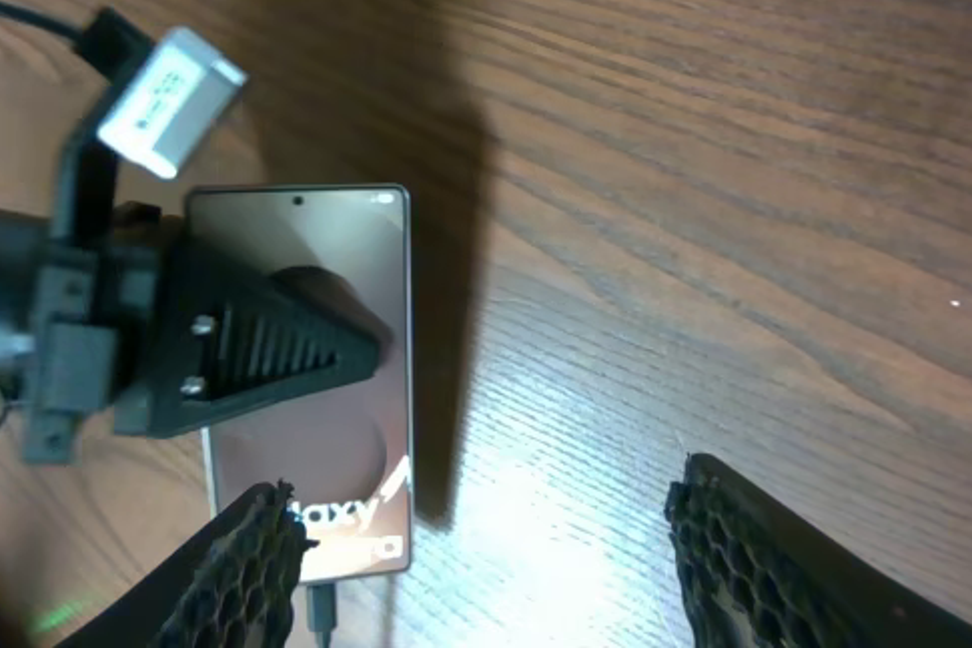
1. what sideways move puts the gripper in line with the phone in mm? Reply in plain English.
The lateral offset of the phone from the gripper fingertips is 49 mm to the left.
2. Along the gripper's pointing direction, would the phone lie beyond a 310 mm advance? Write 1 for yes and 0 for no.
0
